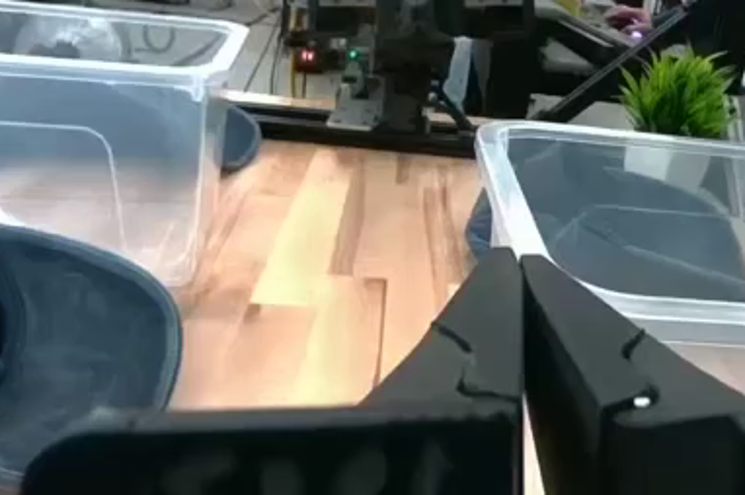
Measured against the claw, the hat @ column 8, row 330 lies left.
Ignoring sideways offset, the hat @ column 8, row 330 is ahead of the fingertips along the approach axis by 7 in.
